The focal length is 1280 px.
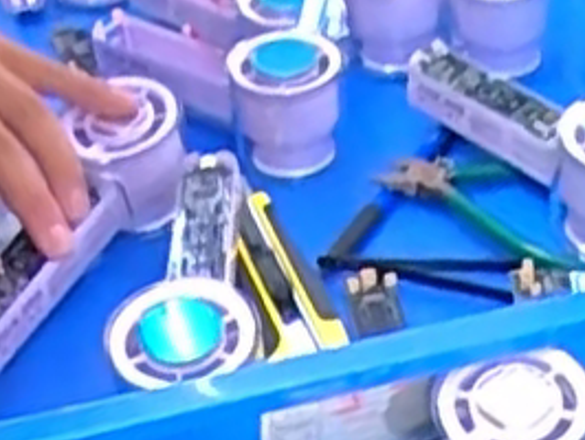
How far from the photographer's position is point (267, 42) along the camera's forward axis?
0.652m

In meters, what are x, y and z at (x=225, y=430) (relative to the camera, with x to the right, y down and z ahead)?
(-0.024, 0.075, 0.466)

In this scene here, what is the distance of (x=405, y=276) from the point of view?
0.588 m

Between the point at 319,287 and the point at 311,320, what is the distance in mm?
28

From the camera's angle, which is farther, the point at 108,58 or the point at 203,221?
the point at 108,58

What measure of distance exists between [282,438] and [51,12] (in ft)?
1.370

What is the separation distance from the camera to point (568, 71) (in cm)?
69.3

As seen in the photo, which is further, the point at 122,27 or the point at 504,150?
the point at 122,27

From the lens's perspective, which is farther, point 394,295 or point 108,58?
point 108,58

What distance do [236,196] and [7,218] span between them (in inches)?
4.10

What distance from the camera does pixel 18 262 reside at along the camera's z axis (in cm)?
57.5

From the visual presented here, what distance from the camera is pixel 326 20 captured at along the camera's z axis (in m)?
0.655

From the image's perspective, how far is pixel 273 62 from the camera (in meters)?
0.643

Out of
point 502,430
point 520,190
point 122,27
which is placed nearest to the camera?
point 502,430

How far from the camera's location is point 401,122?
670 mm

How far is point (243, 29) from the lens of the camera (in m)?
0.671

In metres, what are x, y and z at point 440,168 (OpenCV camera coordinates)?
(0.072, -0.025, 0.618)

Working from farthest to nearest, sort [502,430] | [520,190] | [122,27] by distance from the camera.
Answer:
[122,27]
[520,190]
[502,430]

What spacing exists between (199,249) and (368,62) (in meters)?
0.218

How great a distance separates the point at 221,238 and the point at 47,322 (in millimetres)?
92

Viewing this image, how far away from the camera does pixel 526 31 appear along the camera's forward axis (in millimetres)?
698

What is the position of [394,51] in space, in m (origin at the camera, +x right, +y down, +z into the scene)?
(0.057, -0.094, 0.715)

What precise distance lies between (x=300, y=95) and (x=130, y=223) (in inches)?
4.04
